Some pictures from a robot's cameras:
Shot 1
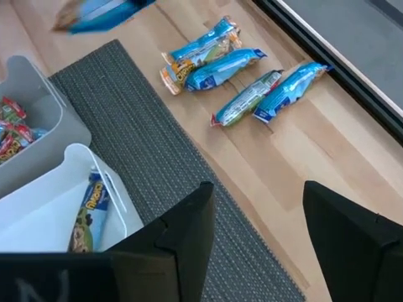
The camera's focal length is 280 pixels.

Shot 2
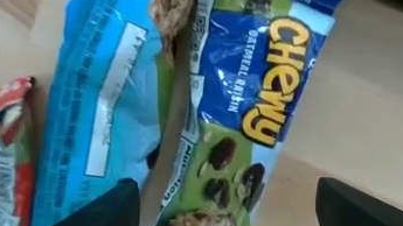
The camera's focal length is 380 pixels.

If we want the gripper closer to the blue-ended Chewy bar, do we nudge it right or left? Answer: left
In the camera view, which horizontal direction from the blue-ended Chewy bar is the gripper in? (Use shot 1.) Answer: left
